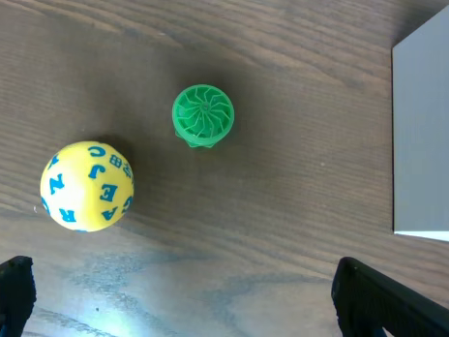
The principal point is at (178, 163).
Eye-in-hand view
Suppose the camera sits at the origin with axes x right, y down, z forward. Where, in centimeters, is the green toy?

(1.9, -3.9, 25.7)

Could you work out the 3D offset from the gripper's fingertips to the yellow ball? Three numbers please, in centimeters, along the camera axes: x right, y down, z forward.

(-5.9, -2.4, 10.8)

